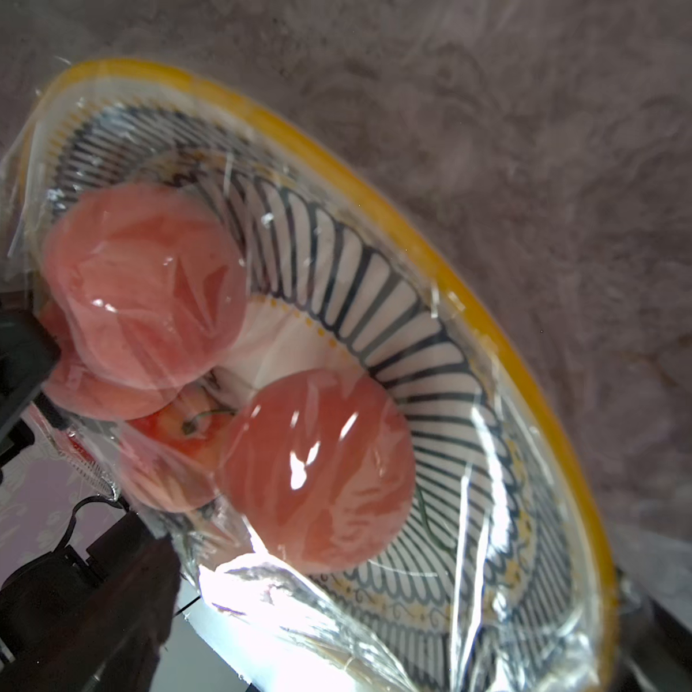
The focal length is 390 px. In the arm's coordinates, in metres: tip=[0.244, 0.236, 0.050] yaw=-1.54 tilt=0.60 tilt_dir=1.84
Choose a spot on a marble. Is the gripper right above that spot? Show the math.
Marble: at (652, 164)
Where the gripper would land: (437, 446)
Gap right in the picture ≈ 0.029 m
Gap up in the picture ≈ 0.082 m
Picture right, in the arm's axes = (cos(yaw), sin(yaw)) = (cos(-1.54), sin(-1.54)) = (0.031, -1.000)
Picture up, in the arm's axes = (-sin(yaw), cos(yaw)) = (1.000, 0.031)
Move = gap right × picture right + gap up × picture up = 0.029 × (0.031, -1.000) + 0.082 × (1.000, 0.031) = (0.083, -0.026) m
Target = tip + move = (0.244, 0.236) + (0.083, -0.026) = (0.327, 0.210) m
Distance to move = √(0.083² + (-0.026)²) = 0.087 m
Lined up (within 0.02 m)? 0.087 ≥ 0.02, so no
